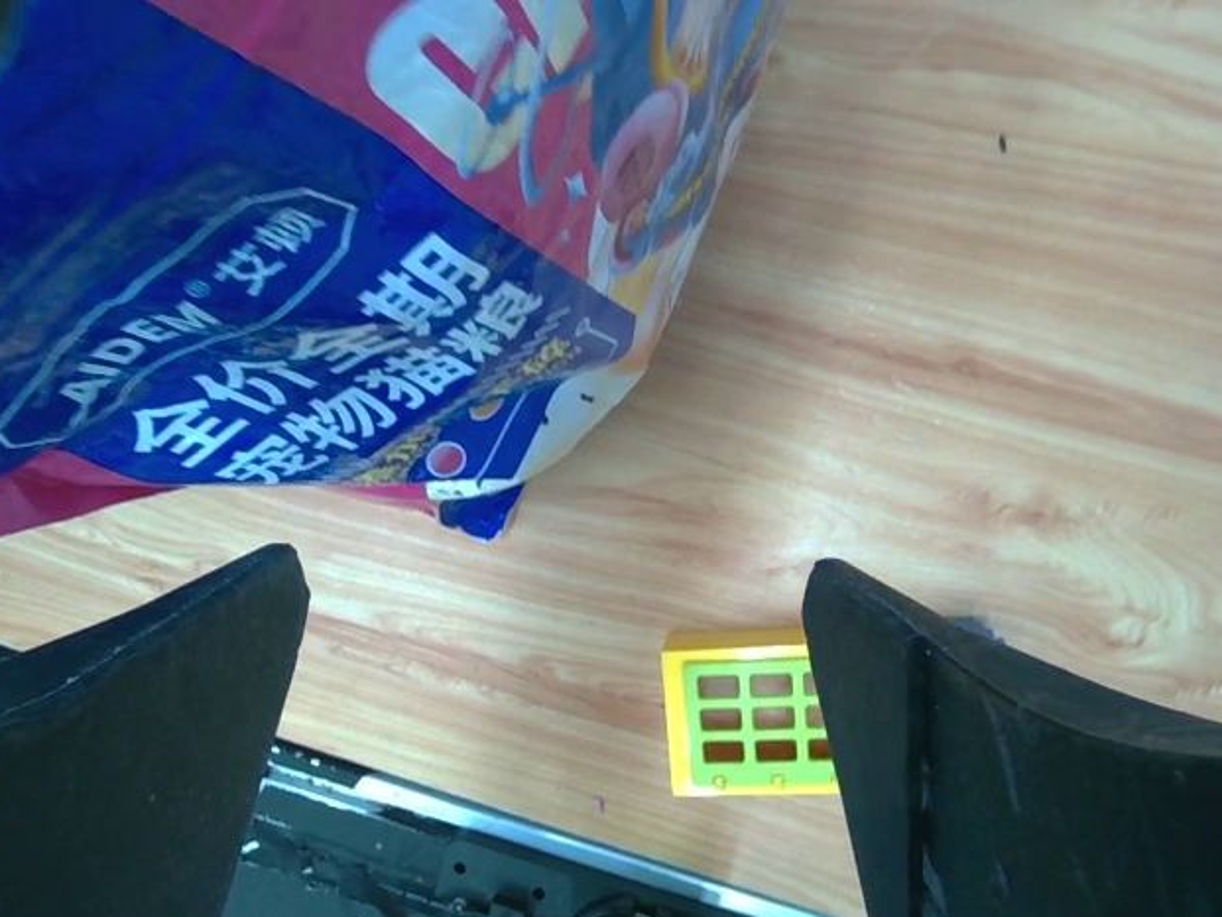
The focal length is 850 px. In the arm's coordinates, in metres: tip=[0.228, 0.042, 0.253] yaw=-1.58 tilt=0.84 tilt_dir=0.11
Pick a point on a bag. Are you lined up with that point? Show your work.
Bag: at (288, 244)
Where the gripper would land, going straight down: (648, 483)
Gap right in the picture ≈ -0.035 m
Gap up in the picture ≈ 0.054 m
Picture right, in the arm's axes = (cos(yaw), sin(yaw)) = (cos(-1.58), sin(-1.58)) = (-0.009, -1.000)
Picture up, in the arm's axes = (-sin(yaw), cos(yaw)) = (1.000, -0.009)
Move = gap right * picture right + gap up * picture up = -0.035 * (-0.009, -1.000) + 0.054 * (1.000, -0.009) = (0.054, 0.035) m
Goal = tip + move = (0.228, 0.042) + (0.054, 0.035) = (0.282, 0.077) m
Distance to move = sqrt(0.054^2 + 0.035^2) = 0.064 m
Lined up (within 0.02 m)? 0.064 >= 0.02, so no
